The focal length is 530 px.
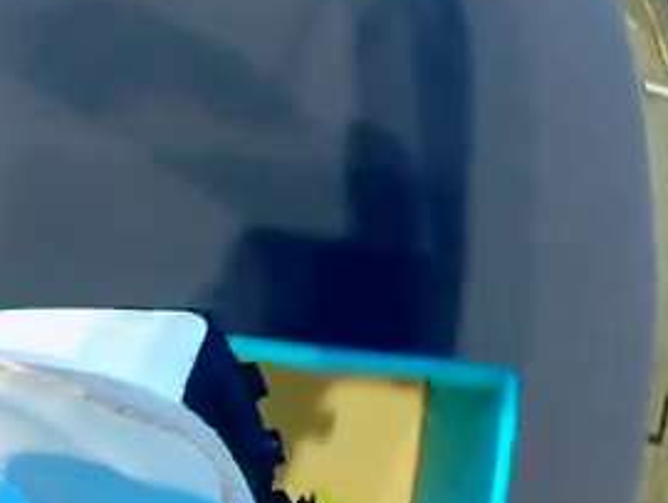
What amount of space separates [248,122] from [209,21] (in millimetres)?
111

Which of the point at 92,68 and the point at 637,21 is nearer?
the point at 92,68

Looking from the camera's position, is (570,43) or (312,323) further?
(570,43)

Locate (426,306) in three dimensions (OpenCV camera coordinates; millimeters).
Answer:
(74, 42, 407)

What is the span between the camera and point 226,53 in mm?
426

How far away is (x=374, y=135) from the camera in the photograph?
428 millimetres

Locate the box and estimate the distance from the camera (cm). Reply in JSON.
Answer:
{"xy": [471, 457], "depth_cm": 29.1}

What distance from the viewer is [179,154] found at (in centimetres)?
40.4

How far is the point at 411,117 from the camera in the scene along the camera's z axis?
436 millimetres

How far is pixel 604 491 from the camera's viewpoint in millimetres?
401

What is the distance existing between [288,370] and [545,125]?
321mm

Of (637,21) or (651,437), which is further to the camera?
(637,21)

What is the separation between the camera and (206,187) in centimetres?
40.2

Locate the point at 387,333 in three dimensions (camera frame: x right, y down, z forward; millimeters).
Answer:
(42, 62, 399)

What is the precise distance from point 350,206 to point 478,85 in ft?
0.57

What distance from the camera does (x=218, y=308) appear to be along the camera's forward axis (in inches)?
15.21

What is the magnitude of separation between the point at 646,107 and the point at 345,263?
149.1cm

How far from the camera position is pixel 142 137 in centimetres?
40.2
